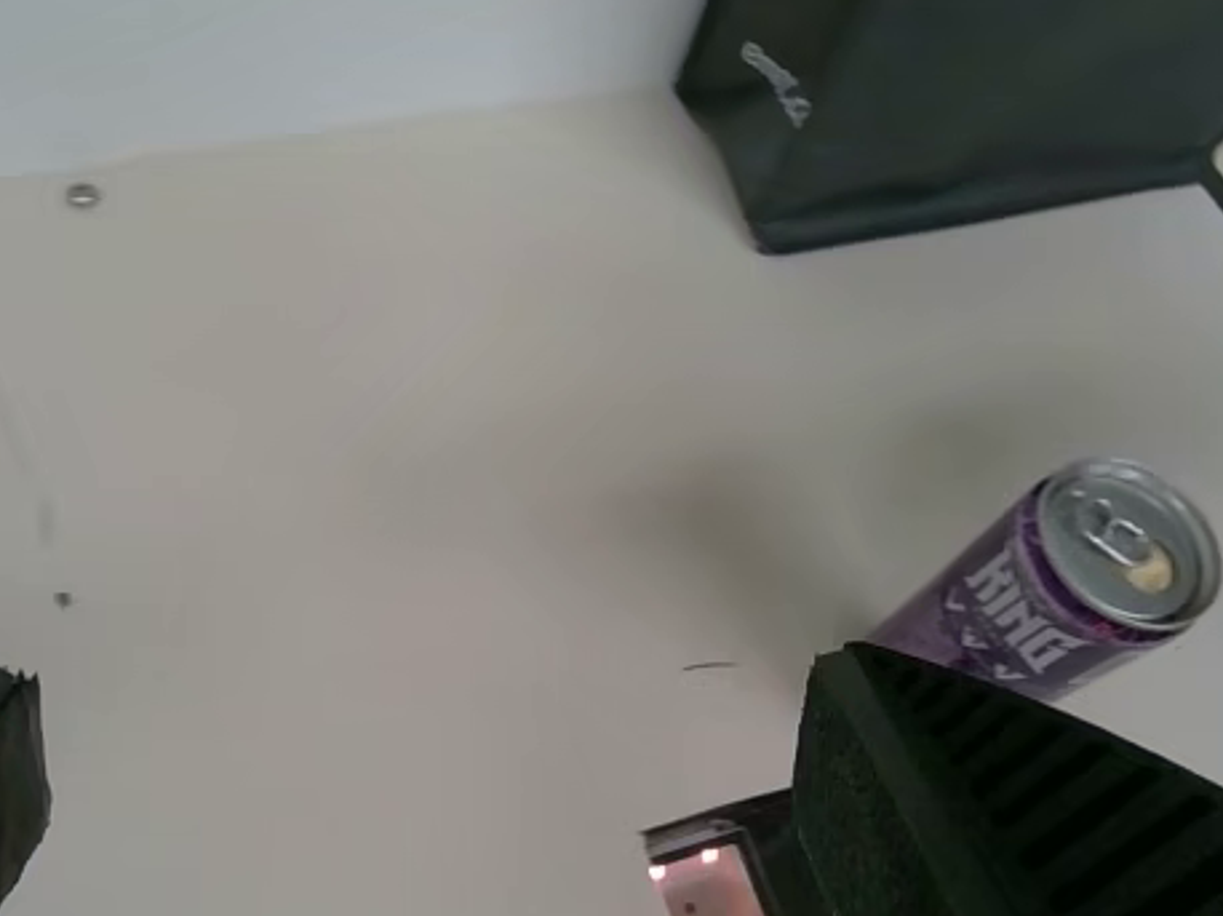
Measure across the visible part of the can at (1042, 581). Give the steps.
Actual size ≈ 5.3 cm
Opposite edges: (991, 524), (1118, 664)
Apparent size = √((1118 − 991)² + (664 − 524)²) = 189 px
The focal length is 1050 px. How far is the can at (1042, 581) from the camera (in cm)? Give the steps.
Depth = focal length × actual size / apparent size = 1050 × 5.3 / 189 = 29.4 cm
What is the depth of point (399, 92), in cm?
50.6
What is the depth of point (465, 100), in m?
0.524
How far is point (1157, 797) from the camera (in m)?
0.084
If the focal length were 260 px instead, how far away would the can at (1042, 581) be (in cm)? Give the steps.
Depth = focal length × actual size / apparent size = 260 × 5.3 / 189 = 7.3 cm
